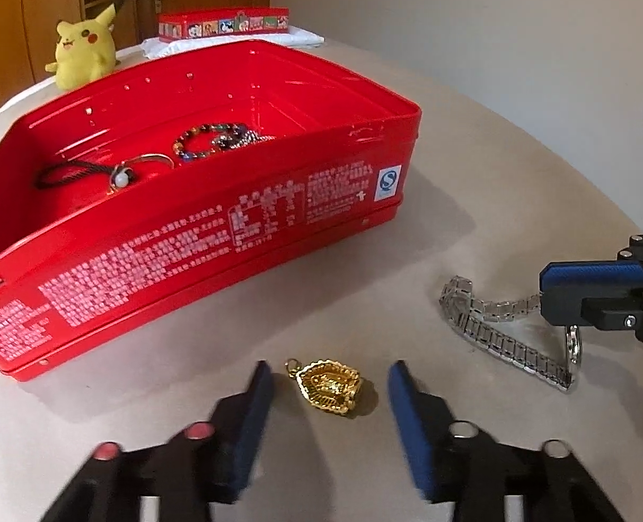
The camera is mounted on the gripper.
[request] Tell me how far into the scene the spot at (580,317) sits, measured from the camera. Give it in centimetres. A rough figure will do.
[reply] I'd say 10 cm.
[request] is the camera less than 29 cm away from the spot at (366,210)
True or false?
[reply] true
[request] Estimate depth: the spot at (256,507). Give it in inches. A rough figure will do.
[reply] Close to 3 in.
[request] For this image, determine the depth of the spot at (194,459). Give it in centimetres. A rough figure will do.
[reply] Around 6 cm.
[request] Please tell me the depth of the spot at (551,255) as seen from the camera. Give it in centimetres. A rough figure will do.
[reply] It's about 18 cm away.
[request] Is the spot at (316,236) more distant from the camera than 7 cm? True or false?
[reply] true
